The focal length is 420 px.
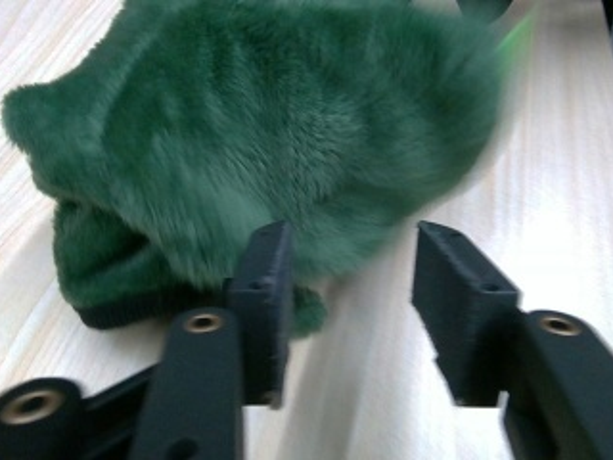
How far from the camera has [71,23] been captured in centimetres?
25.8

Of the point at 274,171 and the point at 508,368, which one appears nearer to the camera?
the point at 508,368

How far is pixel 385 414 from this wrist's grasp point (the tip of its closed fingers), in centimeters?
5.8

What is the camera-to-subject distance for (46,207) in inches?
7.13

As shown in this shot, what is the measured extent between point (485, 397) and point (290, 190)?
6.2 centimetres

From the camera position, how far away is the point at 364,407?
13.5 cm

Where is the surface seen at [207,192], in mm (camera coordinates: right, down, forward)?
(-24, -9, 101)

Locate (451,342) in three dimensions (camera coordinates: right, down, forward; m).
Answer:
(0.028, 0.021, 0.078)

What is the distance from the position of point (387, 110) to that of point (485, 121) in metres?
0.023

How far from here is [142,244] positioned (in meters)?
0.118

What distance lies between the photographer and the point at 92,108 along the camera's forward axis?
99mm

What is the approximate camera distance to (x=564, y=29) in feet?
0.826

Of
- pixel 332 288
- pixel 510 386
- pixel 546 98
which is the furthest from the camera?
pixel 546 98

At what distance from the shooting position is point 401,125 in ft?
0.319

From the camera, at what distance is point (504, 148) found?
0.648 feet

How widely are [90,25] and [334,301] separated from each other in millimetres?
232

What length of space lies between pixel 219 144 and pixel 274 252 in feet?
0.114

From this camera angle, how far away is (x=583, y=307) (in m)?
0.153

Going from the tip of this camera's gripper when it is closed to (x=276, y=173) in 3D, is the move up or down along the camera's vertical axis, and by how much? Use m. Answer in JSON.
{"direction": "up", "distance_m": 0.021}

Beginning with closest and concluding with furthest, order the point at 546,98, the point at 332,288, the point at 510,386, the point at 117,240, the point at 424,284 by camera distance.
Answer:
1. the point at 510,386
2. the point at 424,284
3. the point at 117,240
4. the point at 332,288
5. the point at 546,98

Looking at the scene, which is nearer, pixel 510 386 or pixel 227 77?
pixel 510 386

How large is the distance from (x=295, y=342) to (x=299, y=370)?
0.033 feet

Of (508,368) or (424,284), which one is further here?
(424,284)

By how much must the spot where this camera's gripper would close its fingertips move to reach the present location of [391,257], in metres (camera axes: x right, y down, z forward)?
(0.021, 0.004, 0.052)

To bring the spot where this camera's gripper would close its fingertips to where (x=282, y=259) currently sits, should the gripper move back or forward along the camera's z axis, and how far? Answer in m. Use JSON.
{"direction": "back", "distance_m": 0.031}

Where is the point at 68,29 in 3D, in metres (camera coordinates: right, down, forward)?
(-0.145, -0.122, 0.254)
